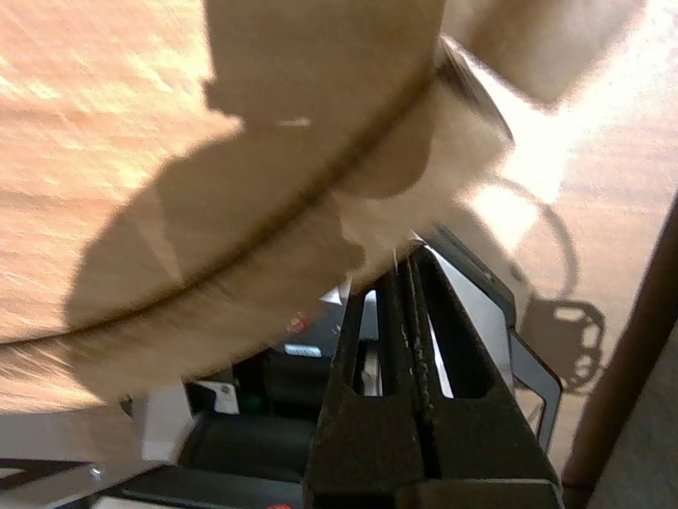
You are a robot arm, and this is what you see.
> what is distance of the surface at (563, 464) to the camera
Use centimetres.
88.4
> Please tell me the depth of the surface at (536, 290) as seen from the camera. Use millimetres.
728
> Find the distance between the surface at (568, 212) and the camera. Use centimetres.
65.7
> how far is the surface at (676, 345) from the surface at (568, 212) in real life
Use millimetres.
222
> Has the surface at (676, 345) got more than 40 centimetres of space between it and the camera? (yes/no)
yes
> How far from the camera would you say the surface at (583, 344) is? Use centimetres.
75.7
